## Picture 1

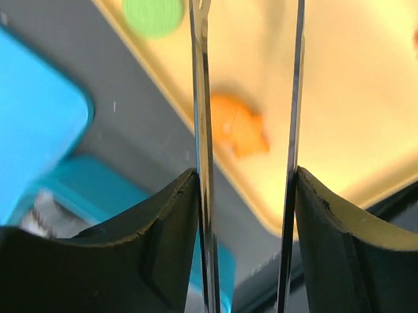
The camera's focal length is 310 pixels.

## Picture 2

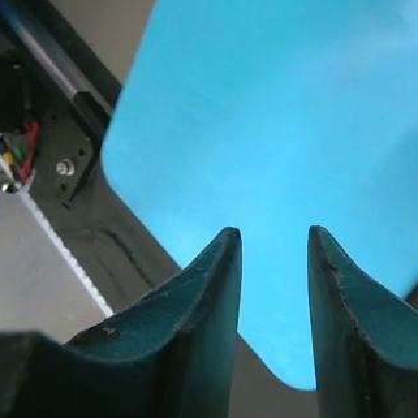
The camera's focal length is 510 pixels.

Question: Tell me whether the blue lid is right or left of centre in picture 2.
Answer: right

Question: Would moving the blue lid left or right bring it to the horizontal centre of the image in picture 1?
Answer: right

